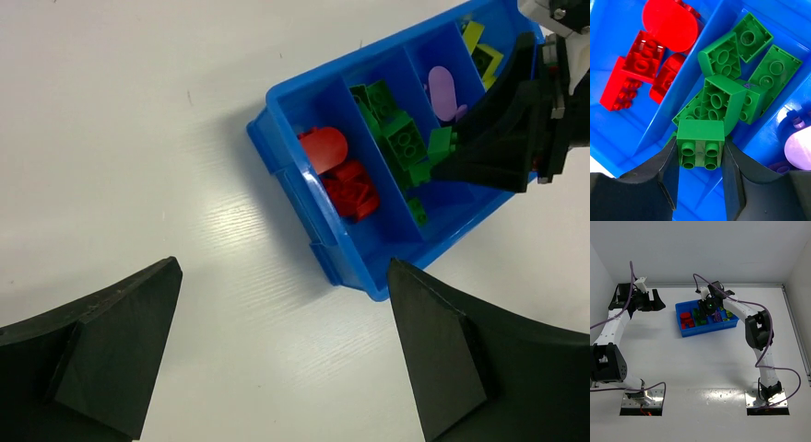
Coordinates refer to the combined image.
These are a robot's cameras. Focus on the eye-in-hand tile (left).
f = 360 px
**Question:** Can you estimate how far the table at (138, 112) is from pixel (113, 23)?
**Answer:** Approximately 0.080m.

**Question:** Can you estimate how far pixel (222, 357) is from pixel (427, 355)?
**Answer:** Approximately 0.270m.

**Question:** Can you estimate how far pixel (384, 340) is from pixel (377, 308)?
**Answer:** Approximately 0.036m.

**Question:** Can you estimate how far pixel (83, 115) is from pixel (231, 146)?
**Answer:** Approximately 0.127m.

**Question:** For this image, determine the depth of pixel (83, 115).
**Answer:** Approximately 0.303m.

